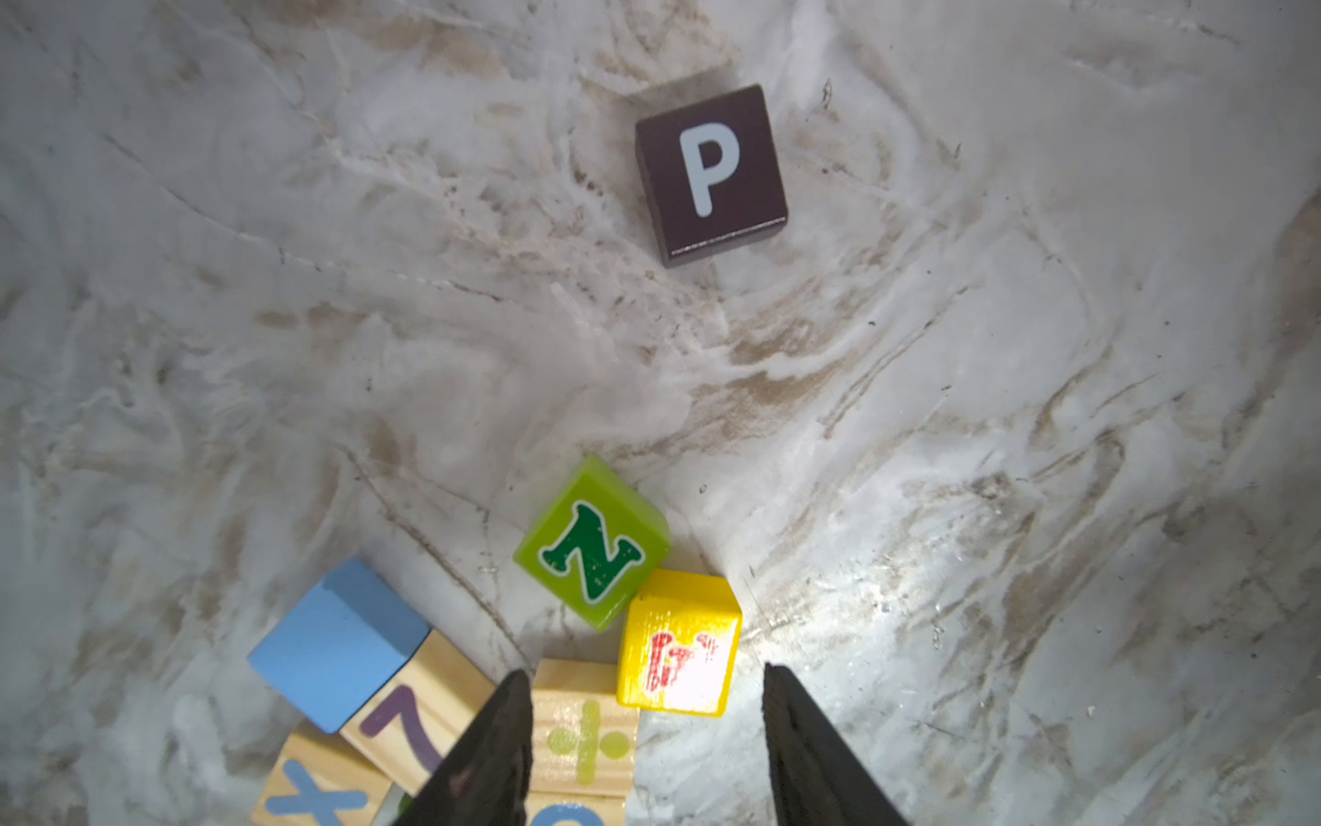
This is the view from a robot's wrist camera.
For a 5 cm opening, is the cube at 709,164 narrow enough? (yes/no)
yes
